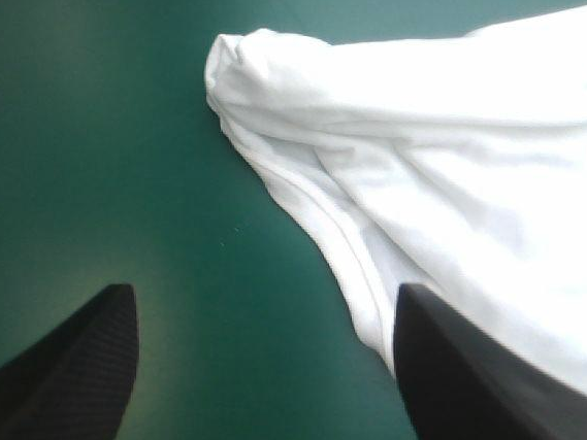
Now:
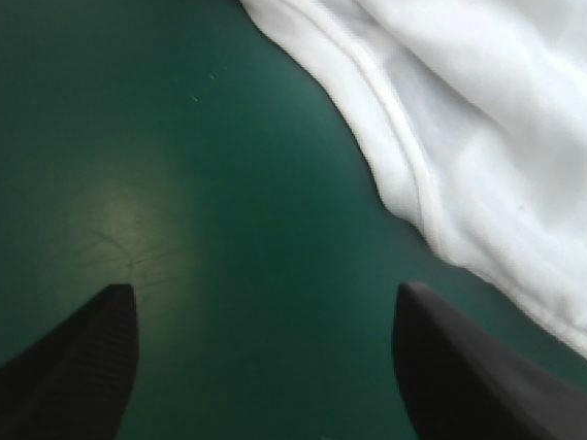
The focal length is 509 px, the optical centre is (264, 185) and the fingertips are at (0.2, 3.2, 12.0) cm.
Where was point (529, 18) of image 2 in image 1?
[459, 214]
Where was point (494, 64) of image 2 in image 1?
[435, 243]
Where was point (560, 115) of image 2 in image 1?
[479, 283]
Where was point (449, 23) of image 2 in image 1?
[405, 211]
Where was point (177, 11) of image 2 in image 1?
[217, 183]
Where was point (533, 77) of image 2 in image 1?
[461, 255]
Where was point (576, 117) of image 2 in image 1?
[490, 286]
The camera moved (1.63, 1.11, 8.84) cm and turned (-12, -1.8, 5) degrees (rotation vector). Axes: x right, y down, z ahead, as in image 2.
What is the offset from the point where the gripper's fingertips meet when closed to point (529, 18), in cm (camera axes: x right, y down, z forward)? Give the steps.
Same point in image 1: (459, 214)
Lens distortion: small
Without the rotation = (459, 214) rotated by (12, 1.8, -5) degrees = (478, 88)
Parallax in y = 88 - 18 = 70 px
Pixels from centre = 88 - 185 = -97 px
Depth = (focal length * move down - pixels from centre * move ahead) / parallax = (509 * 1.11 - (-97) * 8.84) / 70 = (564.99 - (-857.48)) / 70 = 1422.47 / 70 = 20.3 cm
Right of the camera ≈ 10.4 cm
Down from the camera ≈ -6.6 cm
Offset = (right, down, depth) - fingertips = (10.4, -6.6, 20.3) - (0.2, 3.2, 12.0) = (10.2, -9.8, 8.3) cm
Between the fingers? no
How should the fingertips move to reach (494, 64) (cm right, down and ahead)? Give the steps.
Same point in image 1: (435, 243)
Lens distortion: small
Without the rotation = (435, 243) rotated by (12, 1.8, -5) degrees = (453, 120)
Parallax in y = 120 - 64 = 56 px
Pixels from centre = 120 - 185 = -65 px
Depth = (focal length * move down - pixels from centre * move ahead) / parallax = (509 * 1.11 - (-65) * 8.84) / 56 = (564.99 - (-574.6)) / 56 = 1139.59 / 56 = 20.3 cm
Right of the camera = (x - centre x) * depth / focal length = (494 - 264) * 20.3 / 509 = 9.2 cm
Down from the camera = (y - centre y) * depth / focal length = (64 - 185) * 20.3 / 509 = -4.8 cm
Offset = (right, down, depth) - fingertips = (9.2, -4.8, 20.3) - (0.2, 3.2, 12.0) = (9.0, -8.0, 8.3) cm
Between the fingers? no
